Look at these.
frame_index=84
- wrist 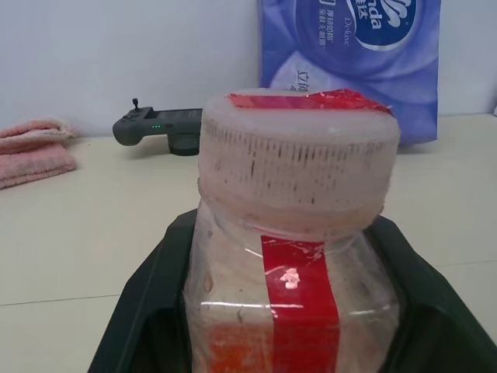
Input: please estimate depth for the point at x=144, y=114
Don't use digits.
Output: Forty-five centimetres.
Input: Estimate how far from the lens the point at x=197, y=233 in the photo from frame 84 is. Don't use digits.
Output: Seven centimetres.
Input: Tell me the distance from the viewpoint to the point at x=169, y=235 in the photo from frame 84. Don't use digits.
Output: Seven centimetres.
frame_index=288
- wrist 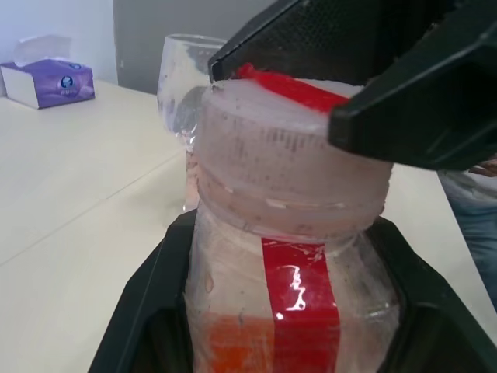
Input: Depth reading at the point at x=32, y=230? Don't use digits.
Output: Twenty-seven centimetres.
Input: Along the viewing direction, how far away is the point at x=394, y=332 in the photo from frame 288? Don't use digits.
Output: Six centimetres.
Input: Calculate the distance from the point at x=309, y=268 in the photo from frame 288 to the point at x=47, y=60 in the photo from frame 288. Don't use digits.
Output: Sixty-seven centimetres.
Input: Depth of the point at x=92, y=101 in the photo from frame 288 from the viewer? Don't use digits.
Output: Sixty centimetres.
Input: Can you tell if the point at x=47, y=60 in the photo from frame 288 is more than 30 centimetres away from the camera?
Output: Yes.
